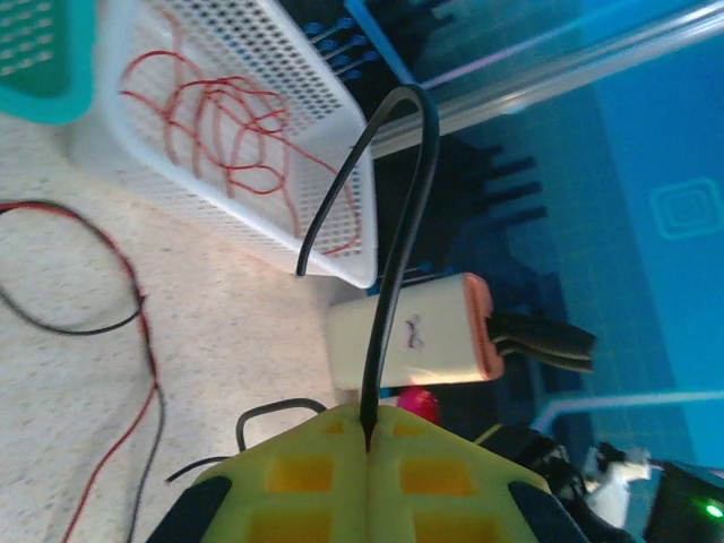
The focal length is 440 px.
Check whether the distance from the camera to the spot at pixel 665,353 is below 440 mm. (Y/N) N
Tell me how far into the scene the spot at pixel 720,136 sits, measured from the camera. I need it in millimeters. The depth is 590 mm.
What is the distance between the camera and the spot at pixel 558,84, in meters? The spot at pixel 558,84 sits about 0.688 m away.
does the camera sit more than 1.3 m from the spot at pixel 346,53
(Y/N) N
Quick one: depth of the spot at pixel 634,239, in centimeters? 62.2 cm, roughly.
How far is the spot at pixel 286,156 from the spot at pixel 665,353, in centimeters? Just about 57.2 cm.
